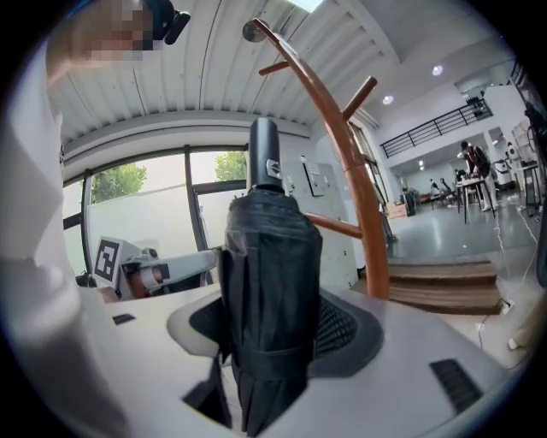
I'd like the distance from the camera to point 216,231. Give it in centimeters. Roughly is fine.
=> about 160 centimeters
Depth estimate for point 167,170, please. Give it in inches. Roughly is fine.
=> about 54 inches
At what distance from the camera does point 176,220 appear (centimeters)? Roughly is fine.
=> about 137 centimeters
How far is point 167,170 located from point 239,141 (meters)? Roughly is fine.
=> about 1.14 meters
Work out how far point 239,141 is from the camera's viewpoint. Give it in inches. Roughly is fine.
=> about 71 inches
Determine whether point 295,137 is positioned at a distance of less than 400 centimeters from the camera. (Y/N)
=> Y
